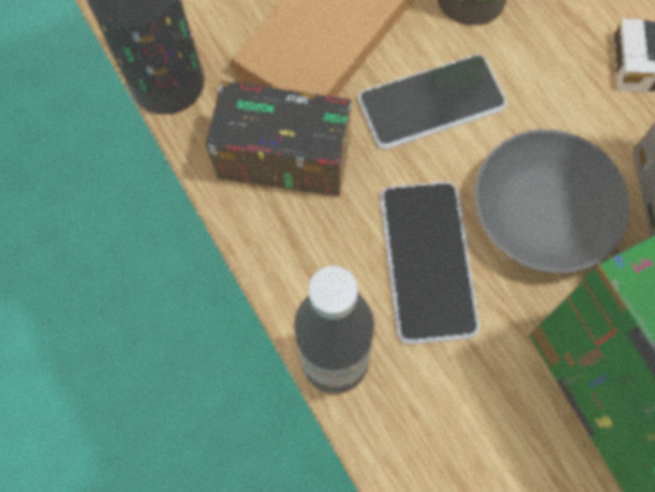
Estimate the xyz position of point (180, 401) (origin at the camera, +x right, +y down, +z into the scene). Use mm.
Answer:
(-300, 316, 1644)

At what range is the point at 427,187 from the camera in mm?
765

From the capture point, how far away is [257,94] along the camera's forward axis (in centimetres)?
72.5

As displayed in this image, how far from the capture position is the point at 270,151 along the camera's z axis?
2.315ft

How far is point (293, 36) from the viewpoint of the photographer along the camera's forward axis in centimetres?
79.9

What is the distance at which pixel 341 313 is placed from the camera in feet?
1.649

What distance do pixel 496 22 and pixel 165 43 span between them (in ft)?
1.159

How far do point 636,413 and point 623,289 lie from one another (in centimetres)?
11.4

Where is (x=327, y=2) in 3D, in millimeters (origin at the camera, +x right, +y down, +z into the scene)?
(0, -250, 812)

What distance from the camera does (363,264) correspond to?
749 mm

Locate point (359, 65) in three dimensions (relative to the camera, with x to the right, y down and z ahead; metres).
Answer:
(0.033, -0.186, 0.814)

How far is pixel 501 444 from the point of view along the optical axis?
0.692m

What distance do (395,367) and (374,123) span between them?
0.797 feet

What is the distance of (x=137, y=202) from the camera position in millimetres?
1791

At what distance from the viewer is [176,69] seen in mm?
740
